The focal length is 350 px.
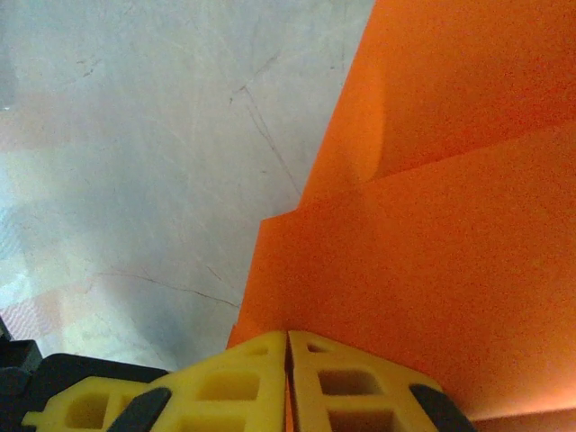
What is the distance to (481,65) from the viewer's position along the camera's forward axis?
0.159ft

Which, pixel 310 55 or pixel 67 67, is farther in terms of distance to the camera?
pixel 67 67

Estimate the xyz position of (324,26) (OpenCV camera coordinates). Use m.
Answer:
(0.007, -0.034, 0.063)

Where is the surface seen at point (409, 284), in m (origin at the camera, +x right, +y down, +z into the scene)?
(0.022, 0.012, 0.063)

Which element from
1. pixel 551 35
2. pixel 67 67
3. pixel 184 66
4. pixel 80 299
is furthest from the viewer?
pixel 80 299

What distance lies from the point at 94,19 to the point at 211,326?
0.108 metres

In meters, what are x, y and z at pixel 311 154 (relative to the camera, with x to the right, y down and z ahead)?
(0.006, -0.013, 0.072)

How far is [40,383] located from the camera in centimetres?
9.8

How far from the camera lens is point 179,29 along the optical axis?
0.088 metres

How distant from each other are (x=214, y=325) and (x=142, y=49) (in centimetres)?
8.7

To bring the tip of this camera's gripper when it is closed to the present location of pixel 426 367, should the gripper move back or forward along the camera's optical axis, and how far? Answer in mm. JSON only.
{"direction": "back", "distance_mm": 29}

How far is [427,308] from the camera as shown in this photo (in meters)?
0.062

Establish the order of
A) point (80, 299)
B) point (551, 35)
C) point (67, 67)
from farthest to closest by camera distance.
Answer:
1. point (80, 299)
2. point (67, 67)
3. point (551, 35)

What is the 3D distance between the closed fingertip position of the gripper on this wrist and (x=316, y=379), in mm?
28

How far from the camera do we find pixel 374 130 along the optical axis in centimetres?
6.0

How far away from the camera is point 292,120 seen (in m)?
0.073

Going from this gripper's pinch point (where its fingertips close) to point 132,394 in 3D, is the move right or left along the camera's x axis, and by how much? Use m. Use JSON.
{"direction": "left", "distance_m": 0.047}

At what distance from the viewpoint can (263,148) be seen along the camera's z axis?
0.265 ft

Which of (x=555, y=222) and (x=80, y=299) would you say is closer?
(x=555, y=222)

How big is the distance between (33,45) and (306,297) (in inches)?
6.44

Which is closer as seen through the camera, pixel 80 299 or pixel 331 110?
pixel 331 110

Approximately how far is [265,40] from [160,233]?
78 mm

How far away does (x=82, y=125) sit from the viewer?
0.143 metres

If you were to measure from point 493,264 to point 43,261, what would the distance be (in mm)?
285

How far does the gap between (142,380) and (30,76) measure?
0.494ft

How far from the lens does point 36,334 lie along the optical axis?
358 millimetres

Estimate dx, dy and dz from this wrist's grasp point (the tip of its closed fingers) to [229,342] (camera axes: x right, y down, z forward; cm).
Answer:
(-1.8, 0.3, 1.6)
